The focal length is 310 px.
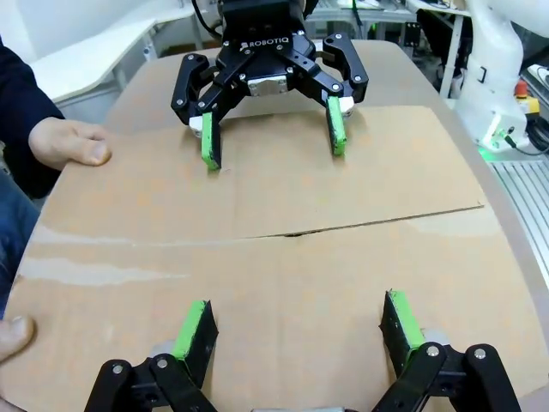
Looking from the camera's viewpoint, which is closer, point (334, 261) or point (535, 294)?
point (334, 261)

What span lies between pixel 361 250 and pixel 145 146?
0.203 m

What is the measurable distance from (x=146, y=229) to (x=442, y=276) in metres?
0.179

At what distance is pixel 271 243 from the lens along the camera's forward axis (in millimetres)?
171

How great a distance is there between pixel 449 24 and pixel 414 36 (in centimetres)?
42.6

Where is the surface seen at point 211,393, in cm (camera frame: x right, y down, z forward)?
(-2.8, 8.0, 11.8)

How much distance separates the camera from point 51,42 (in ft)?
4.191

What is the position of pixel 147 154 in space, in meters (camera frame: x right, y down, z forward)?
(-0.109, -0.049, 0.249)

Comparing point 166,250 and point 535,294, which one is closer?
point 166,250

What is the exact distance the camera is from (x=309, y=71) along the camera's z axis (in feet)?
0.705

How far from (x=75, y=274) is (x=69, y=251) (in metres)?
0.021

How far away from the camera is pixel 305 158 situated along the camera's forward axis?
230mm

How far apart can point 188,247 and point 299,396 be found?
10.1 cm

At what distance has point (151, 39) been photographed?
4.505 feet

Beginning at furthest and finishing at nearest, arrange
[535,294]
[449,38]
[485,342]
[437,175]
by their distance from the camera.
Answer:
1. [449,38]
2. [535,294]
3. [437,175]
4. [485,342]

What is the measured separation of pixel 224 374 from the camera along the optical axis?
124 mm

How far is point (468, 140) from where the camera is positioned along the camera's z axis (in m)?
0.382

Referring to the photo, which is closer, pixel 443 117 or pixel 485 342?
pixel 485 342

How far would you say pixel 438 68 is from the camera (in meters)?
2.013

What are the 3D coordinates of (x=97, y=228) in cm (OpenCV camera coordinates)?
(-12.1, 1.2, 18.9)

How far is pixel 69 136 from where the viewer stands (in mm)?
253

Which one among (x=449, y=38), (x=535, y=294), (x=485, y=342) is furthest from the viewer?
(x=449, y=38)

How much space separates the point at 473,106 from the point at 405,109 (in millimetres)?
395
